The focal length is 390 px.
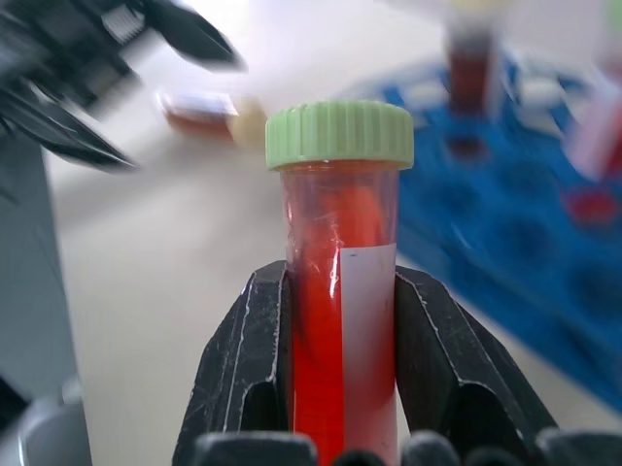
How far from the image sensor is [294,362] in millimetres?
83

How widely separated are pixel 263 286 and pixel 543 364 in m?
0.155

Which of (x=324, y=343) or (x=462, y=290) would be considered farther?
(x=462, y=290)

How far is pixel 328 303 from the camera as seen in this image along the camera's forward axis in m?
0.078

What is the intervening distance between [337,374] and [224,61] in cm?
19.4

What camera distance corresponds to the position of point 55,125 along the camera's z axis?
18.1 centimetres

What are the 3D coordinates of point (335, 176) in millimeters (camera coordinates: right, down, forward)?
(6, -11, 77)

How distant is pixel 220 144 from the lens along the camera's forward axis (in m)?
0.348

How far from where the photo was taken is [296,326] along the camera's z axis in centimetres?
8.3

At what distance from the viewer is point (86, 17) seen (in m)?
0.183

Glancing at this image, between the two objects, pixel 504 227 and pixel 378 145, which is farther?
pixel 504 227

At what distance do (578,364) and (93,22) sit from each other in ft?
0.890

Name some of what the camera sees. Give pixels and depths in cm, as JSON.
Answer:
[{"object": "tube", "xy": [341, 290], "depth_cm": 7.7}]

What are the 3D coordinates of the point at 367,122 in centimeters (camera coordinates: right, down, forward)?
(1.2, -2.1, 7.5)

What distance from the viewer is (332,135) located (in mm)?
74

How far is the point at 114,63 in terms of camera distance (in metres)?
0.196

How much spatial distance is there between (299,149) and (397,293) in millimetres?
39
